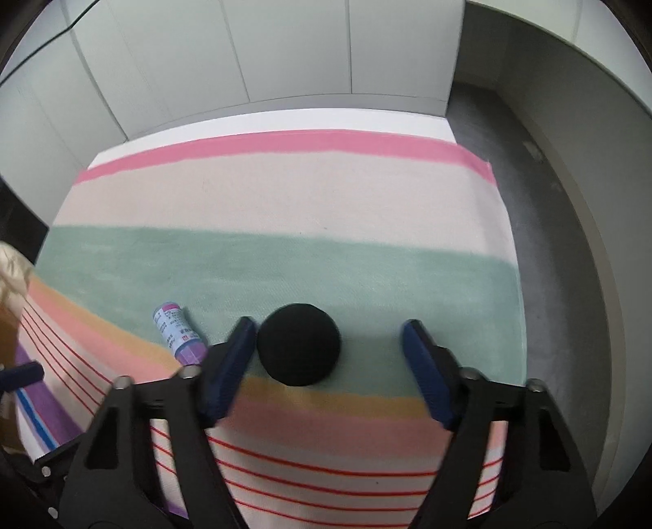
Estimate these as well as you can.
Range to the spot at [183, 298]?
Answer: I'd estimate 5.7 inches.
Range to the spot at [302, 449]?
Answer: I'd estimate 4.0 inches.
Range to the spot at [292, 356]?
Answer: I'd estimate 4.4 inches.
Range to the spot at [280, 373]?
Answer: I'd estimate 4.3 inches.
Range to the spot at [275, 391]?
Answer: I'd estimate 4.6 inches.
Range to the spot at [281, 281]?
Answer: I'd estimate 5.7 inches.
